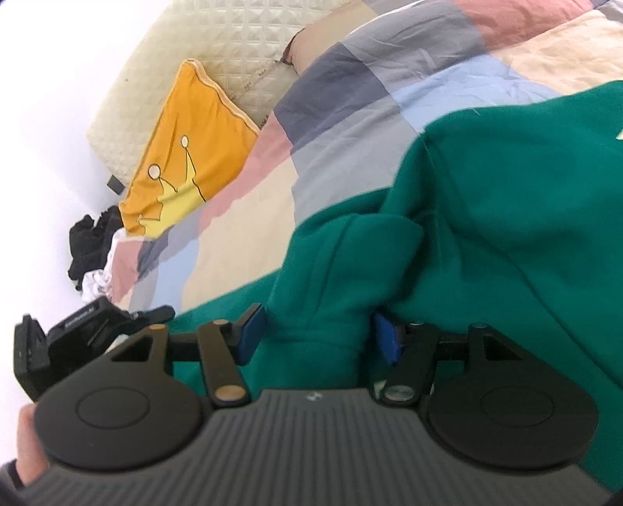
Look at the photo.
How far does the camera sit from the point at 105,122? Answer: 74.6 centimeters
Work out which of the point at 236,225 and the point at 146,141 is closer to the camera. Answer: the point at 236,225
Say which is nearer to the lens: the point at 521,65 or the point at 383,89. Answer: the point at 521,65
From the camera, how far is the point at 124,147? Answer: 80.9 centimeters
I want to know how far the point at 412,106 is from the camera. Answer: 30.1 centimeters
